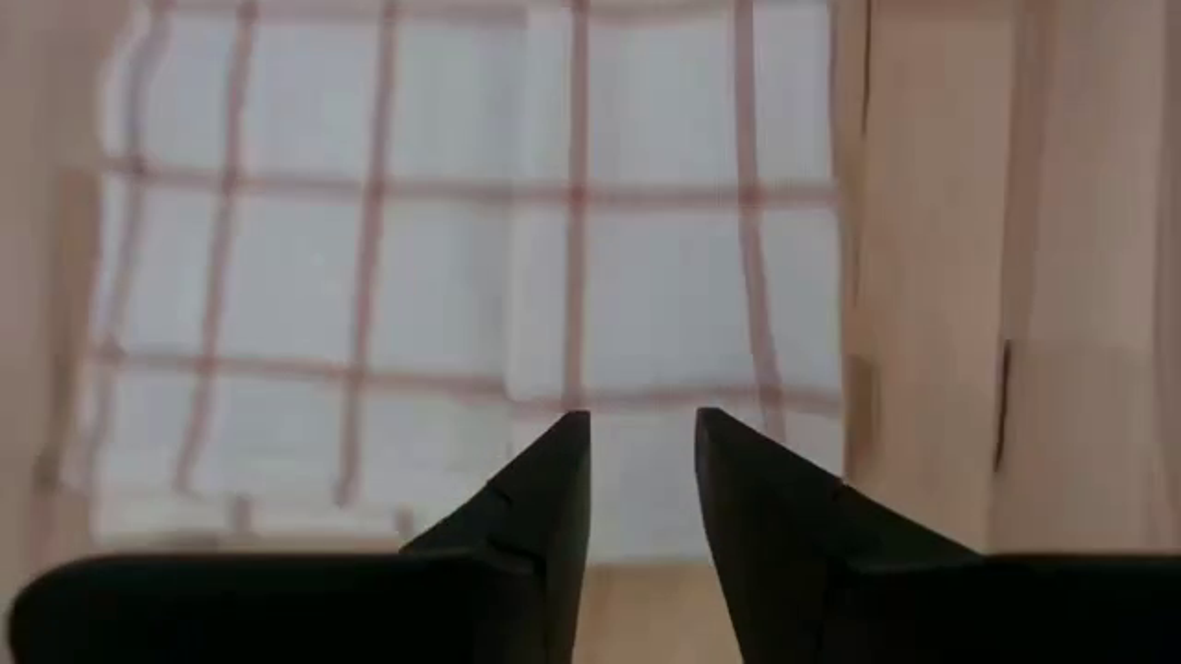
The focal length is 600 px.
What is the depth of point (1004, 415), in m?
0.182
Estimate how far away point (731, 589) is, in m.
0.087
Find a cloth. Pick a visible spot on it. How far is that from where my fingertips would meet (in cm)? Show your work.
Where the fingertips would meet: at (651, 443), depth ~ 11.0 cm
Cloth: at (469, 211), depth ~ 20.1 cm
Ahead = object depth - fingertip depth = 20.1 - 11.0 = 9.1 cm
Right of the fingertips ~ -5.2 cm
Down from the fingertips ~ -6.2 cm
Distance = sqrt(ahead**2 + right**2 + down**2) = sqrt(9.1**2 + (-5.2)**2 + (-6.2)**2) = 12.2 cm
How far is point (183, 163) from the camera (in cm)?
21.3
